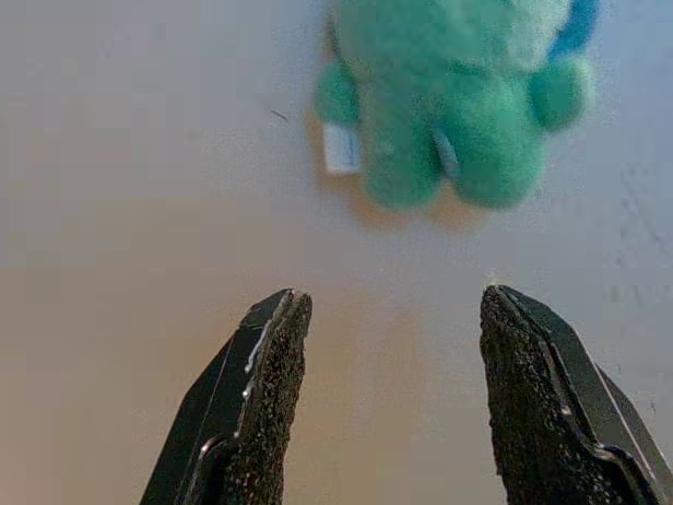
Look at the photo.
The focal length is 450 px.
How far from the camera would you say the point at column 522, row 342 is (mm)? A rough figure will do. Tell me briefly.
About 85 mm.
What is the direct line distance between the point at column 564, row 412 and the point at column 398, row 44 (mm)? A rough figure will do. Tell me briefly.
Estimated: 113 mm.
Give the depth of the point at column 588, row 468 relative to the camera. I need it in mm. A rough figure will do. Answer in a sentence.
That's 65 mm.
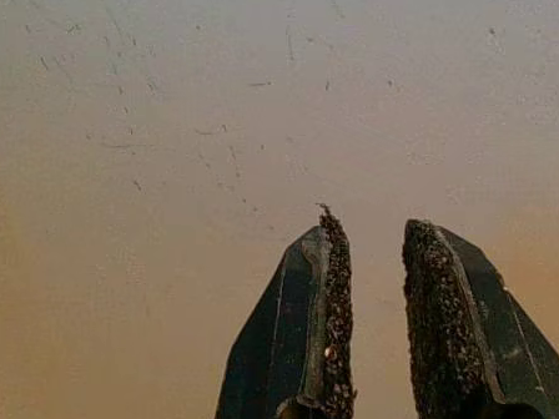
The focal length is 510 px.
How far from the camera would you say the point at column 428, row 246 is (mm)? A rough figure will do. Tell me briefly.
About 99 mm.
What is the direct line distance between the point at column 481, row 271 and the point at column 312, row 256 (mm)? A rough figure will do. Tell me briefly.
Estimated: 30 mm.
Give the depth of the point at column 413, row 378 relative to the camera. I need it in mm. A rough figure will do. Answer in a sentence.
That's 107 mm.
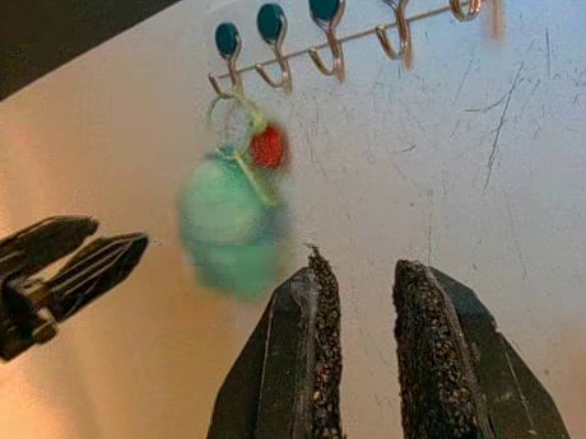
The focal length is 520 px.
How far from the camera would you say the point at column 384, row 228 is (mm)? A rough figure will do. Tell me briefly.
About 269 mm.
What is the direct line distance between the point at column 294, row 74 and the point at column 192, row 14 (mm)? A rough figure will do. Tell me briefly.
Estimated: 97 mm.
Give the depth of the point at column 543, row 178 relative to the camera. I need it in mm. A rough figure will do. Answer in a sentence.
That's 200 mm.
